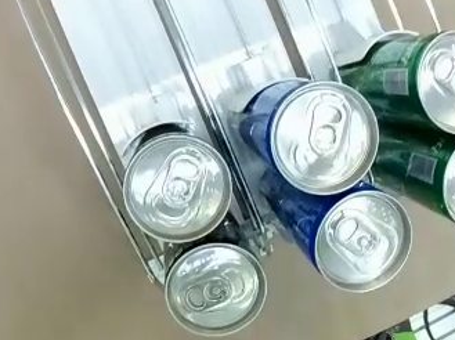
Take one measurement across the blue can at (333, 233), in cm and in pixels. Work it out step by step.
True size: about 4.2 cm
Edge pixels: (327, 280), (339, 193)
Size in the image = sqrt((339 - 327)^2 + (280 - 193)^2) = 88 px
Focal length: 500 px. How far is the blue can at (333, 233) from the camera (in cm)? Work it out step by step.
Depth = focal length * true size / size in the image = 500 * 4.2 / 88 = 23.9 cm
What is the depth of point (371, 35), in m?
0.344
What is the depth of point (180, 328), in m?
0.392
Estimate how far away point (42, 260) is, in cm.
36.7
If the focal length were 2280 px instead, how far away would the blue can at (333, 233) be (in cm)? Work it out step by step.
Depth = focal length * true size / size in the image = 2280 * 4.2 / 88 = 108.8 cm
